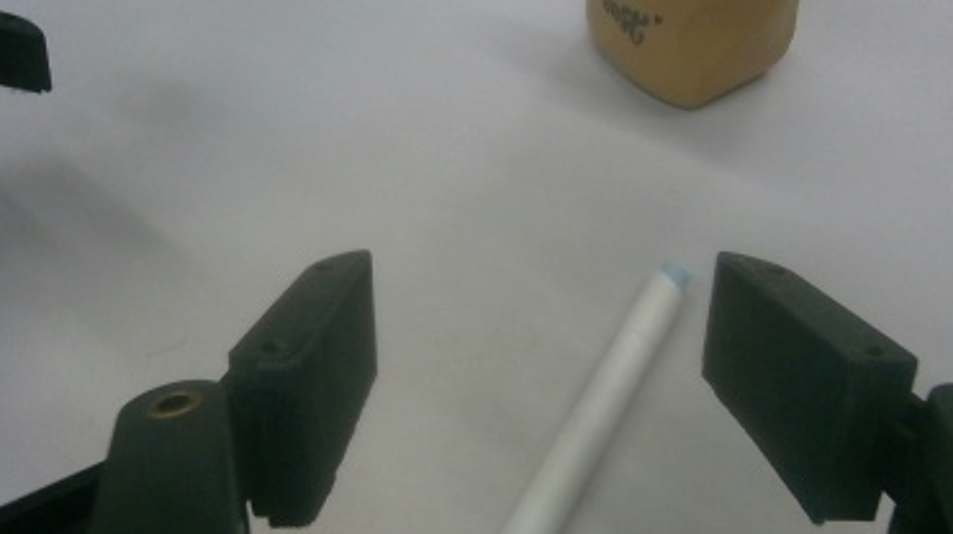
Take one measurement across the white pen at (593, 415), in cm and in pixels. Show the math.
True size ≈ 1.2 cm
Edge pixels: (576, 406), (614, 427)
Apparent size = √((614 − 576)² + (427 − 406)²) = 43 px
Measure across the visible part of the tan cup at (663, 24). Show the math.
True size ≈ 7.8 cm
Edge pixels: (589, 24), (795, 24)
Apparent size = 795 − 589 = 206 px
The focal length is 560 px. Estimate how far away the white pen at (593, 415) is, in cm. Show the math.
Distance from the camera = focal length × true size / apparent size = 560 × 1.2 / 43 = 15.6 cm
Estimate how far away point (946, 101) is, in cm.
21.5
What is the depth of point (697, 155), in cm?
21.4
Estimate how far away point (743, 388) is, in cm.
9.0
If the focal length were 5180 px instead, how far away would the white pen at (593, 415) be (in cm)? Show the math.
Distance from the camera = focal length × true size / apparent size = 5180 × 1.2 / 43 = 144.6 cm
